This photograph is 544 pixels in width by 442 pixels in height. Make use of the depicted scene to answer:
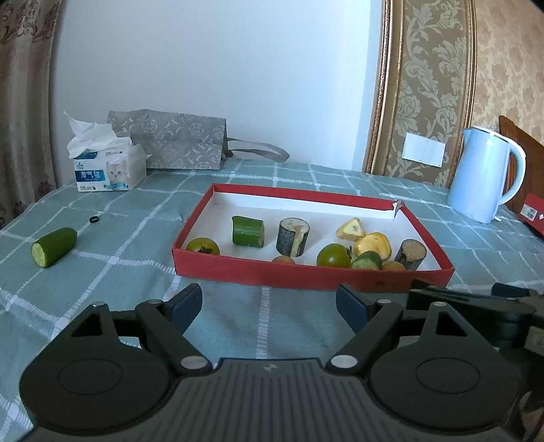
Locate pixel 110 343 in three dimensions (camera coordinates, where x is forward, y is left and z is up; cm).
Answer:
(5.9, 4.8, -3.6)

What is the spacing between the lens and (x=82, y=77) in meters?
0.680

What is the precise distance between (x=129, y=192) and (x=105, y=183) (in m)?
0.058

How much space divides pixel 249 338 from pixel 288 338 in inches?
1.29

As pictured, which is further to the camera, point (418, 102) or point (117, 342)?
point (418, 102)

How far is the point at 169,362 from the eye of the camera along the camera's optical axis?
0.060 meters

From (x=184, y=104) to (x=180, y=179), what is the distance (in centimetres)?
42.0

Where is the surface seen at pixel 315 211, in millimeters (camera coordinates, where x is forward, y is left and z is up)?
(411, -71, 15)

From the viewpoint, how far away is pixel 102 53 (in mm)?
650

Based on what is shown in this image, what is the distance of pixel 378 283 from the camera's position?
0.245 meters

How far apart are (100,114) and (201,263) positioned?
906 mm

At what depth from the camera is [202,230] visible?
329 mm

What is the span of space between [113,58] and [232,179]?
73.5 centimetres

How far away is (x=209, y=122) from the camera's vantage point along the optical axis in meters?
0.519

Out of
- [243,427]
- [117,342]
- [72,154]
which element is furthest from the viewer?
[72,154]

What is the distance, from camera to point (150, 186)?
1.500 ft

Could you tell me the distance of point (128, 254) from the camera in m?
0.268

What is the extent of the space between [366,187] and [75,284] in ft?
1.962

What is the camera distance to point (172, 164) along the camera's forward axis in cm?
52.7

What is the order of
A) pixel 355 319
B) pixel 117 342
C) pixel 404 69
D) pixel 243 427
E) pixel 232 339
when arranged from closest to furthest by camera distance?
pixel 243 427, pixel 117 342, pixel 355 319, pixel 232 339, pixel 404 69

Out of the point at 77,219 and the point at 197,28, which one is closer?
the point at 77,219

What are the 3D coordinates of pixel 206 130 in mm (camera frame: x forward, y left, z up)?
(527, 143, 199)

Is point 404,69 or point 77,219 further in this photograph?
point 404,69
